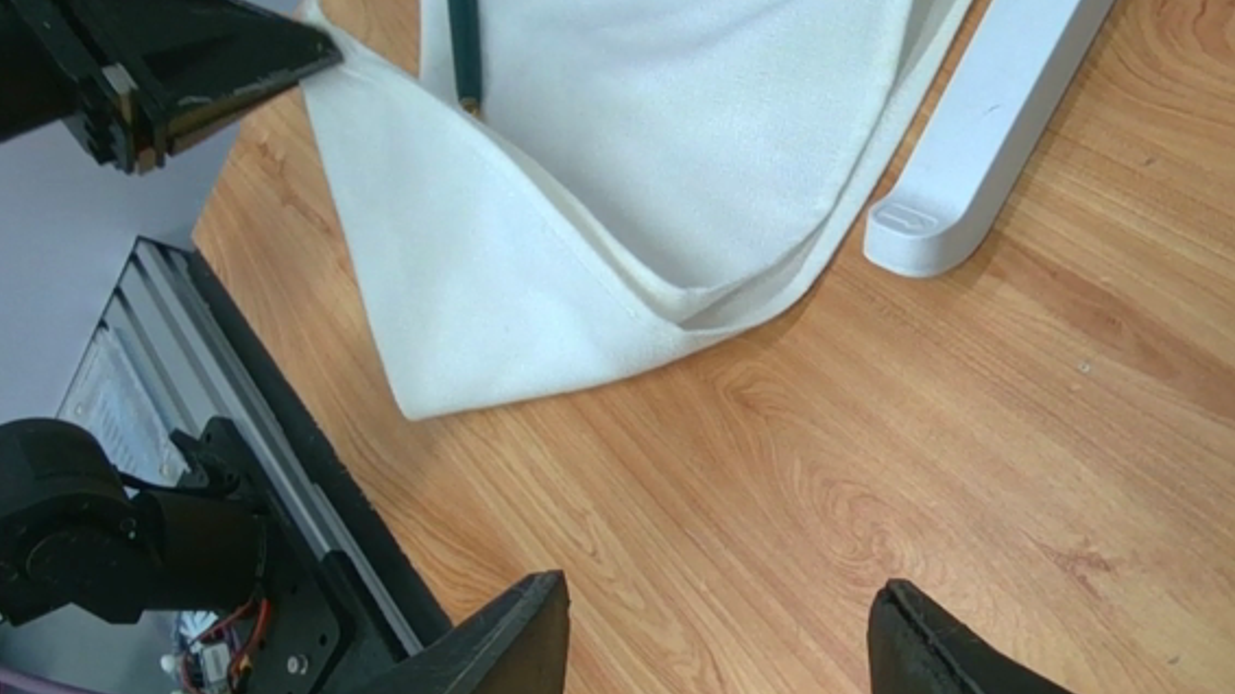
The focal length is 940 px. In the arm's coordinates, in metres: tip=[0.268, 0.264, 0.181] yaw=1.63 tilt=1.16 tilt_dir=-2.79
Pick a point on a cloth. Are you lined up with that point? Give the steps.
Cloth: pixel (583, 232)
Where the gripper would land if lowered straight down: (1030, 625)
Gap right in the picture ≈ -0.152 m
Gap up in the picture ≈ 0.156 m
Picture right, in the arm's axes = (cos(yaw), sin(yaw)) = (cos(1.63), sin(1.63)) = (-0.059, 0.998)
Picture up, in the arm's axes = (-sin(yaw), cos(yaw)) = (-0.998, -0.059)
Move = gap right × picture right + gap up × picture up = -0.152 × (-0.059, 0.998) + 0.156 × (-0.998, -0.059) = (-0.147, -0.161) m
Goal = tip + move = (0.268, 0.264) + (-0.147, -0.161) = (0.121, 0.103) m
Length of the move = √((-0.147)² + (-0.161)²) = 0.218 m
Lined up (within 0.02 m)? 0.218 ≥ 0.02, so no
